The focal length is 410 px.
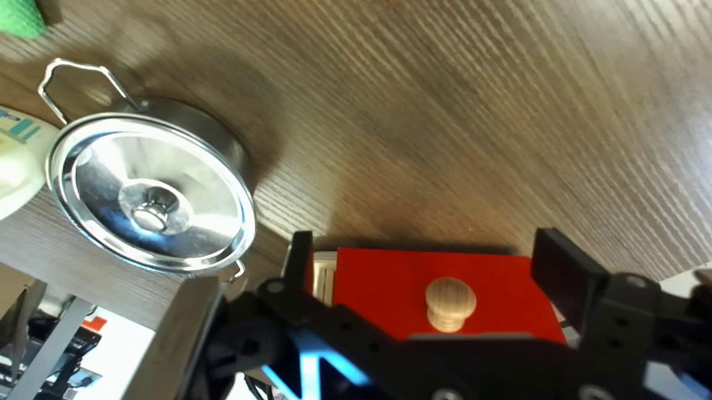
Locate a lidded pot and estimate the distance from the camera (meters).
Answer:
[153,191], 0.199 meters

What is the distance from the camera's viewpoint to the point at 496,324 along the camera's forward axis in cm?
21.5

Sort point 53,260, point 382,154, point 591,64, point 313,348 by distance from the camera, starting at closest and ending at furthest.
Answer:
point 313,348
point 591,64
point 382,154
point 53,260

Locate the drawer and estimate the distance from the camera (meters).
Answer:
(398, 289), 0.228 meters

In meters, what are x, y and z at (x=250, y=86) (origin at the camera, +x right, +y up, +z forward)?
(-0.051, 0.055, 0.195)

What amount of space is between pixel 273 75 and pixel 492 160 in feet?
0.385

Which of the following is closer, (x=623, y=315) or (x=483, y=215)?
(x=623, y=315)

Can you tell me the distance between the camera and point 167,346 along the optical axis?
88 millimetres

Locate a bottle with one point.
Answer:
(20, 167)

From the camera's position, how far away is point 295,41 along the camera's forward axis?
18.0 cm

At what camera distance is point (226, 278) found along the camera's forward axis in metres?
0.288

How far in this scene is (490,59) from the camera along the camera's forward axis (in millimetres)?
179

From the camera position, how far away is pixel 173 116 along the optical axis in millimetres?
186

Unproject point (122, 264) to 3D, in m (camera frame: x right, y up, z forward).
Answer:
(-0.164, -0.044, 0.285)

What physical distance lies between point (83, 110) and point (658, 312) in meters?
0.253

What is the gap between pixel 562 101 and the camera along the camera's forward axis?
189mm

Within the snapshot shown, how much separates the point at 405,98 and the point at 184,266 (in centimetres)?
15.3

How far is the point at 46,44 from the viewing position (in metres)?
0.187

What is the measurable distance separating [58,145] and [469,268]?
8.64 inches

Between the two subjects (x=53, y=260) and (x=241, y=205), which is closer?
(x=241, y=205)
